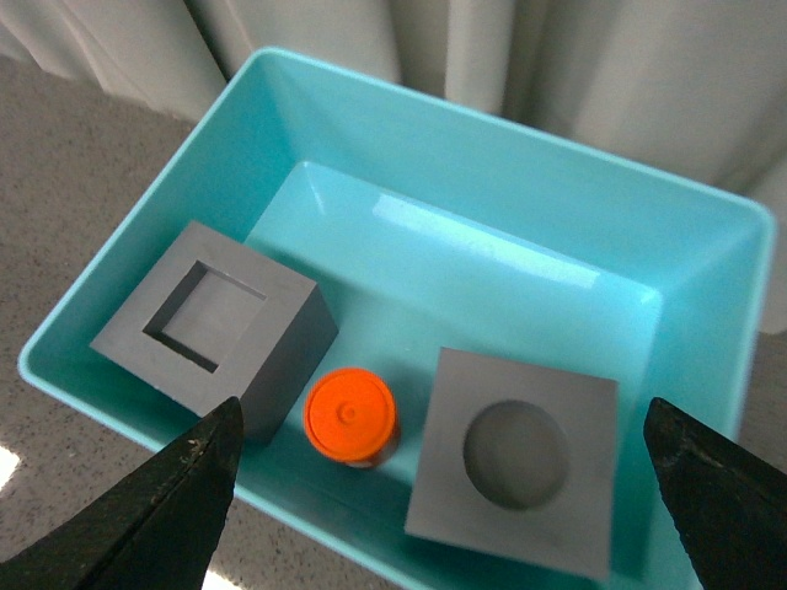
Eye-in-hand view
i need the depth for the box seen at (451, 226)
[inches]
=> 14.6 inches
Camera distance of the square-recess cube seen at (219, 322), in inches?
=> 10.9 inches
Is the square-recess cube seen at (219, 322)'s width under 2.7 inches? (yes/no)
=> no
